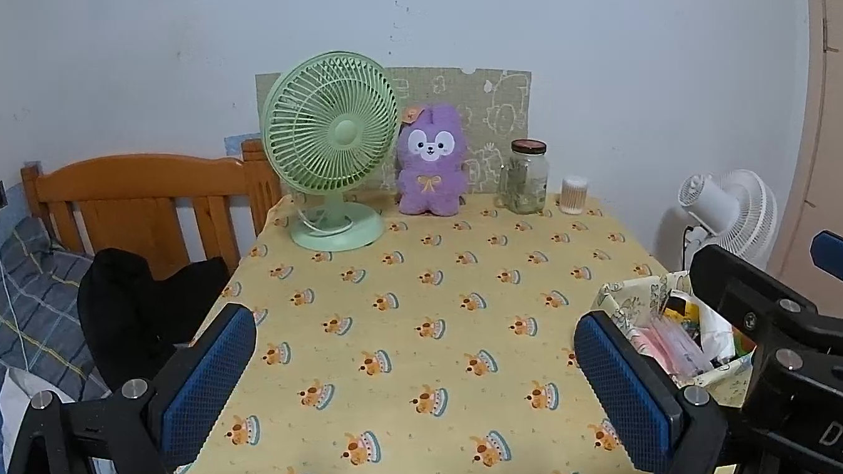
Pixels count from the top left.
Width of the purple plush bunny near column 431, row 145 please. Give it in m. I'd estimate 0.126 m.
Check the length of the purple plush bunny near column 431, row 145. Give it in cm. 21.6 cm end to end.
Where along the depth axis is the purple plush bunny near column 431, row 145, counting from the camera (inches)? The camera is 29.4 in from the purple plush bunny near column 431, row 145.
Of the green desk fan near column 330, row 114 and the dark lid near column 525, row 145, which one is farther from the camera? The dark lid is deeper.
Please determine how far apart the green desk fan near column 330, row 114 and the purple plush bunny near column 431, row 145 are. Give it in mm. Just about 272 mm.
